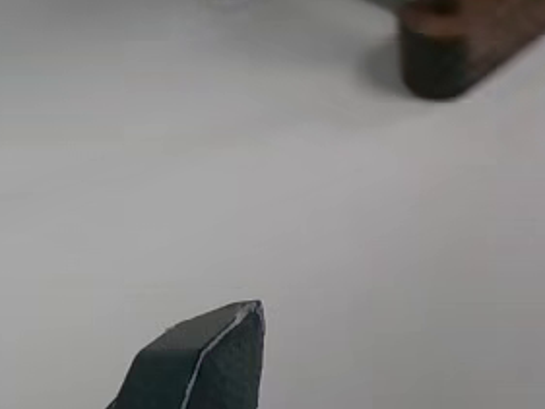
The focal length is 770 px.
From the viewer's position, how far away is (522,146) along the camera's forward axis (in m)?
0.188

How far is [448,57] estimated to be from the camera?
0.645ft

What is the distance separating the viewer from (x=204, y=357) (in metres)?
0.078

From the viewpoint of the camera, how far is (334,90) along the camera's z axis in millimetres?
215

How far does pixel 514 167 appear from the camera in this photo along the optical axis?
0.599 ft
